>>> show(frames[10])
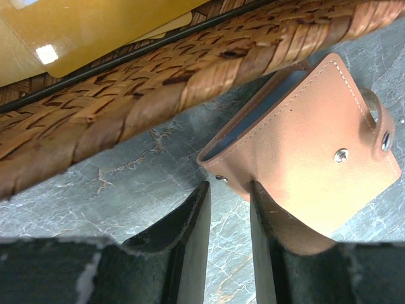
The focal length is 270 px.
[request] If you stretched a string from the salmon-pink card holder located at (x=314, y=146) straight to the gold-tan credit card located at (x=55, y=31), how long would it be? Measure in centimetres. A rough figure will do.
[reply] They're about 12cm apart.
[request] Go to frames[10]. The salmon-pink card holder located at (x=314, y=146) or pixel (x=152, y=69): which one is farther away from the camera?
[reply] The salmon-pink card holder located at (x=314, y=146).
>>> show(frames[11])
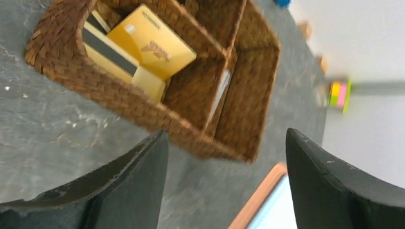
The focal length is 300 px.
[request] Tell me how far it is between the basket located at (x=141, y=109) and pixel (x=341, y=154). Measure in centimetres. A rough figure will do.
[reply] I'd say 69cm.
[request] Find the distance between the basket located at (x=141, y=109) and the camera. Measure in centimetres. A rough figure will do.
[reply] Somewhere near 28cm.
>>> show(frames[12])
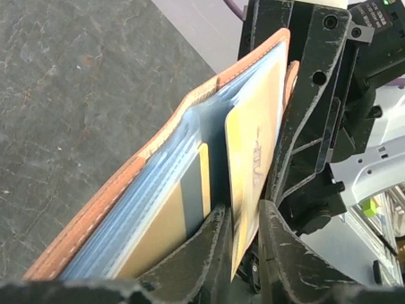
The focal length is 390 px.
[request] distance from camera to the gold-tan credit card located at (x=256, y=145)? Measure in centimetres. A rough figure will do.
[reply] It's roughly 14cm from the lens.
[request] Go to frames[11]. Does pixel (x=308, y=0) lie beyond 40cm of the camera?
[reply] Yep.
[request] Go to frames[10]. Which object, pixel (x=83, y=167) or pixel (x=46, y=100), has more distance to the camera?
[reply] Pixel (x=83, y=167), I'd say.
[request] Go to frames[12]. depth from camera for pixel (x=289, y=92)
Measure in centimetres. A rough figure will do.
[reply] 20cm or so.
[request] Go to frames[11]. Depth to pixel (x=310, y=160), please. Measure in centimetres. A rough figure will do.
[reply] Depth: 10cm.
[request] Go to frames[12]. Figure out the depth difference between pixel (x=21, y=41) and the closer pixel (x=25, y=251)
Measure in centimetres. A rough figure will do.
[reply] Something like 11cm.
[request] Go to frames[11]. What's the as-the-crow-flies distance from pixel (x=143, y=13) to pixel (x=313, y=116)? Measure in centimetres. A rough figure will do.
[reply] Just about 58cm.
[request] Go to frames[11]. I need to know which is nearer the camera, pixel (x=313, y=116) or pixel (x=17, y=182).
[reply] Pixel (x=17, y=182) is nearer.
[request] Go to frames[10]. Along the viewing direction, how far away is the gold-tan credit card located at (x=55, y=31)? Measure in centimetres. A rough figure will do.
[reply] I'd estimate 10cm.
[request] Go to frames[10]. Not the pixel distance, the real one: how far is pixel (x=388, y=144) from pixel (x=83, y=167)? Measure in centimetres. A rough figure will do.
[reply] Estimated: 15cm.
